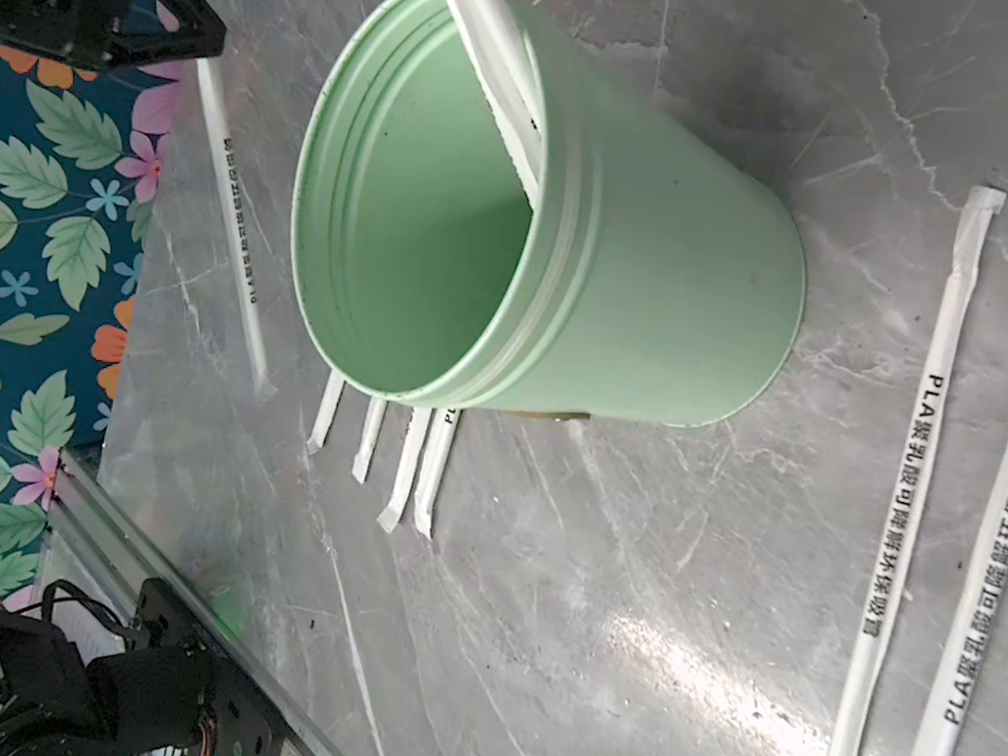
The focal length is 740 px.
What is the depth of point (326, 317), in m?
0.22
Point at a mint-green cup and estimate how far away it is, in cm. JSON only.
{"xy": [616, 300], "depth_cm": 20.1}
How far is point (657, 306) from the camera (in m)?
0.22
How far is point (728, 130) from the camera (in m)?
0.32
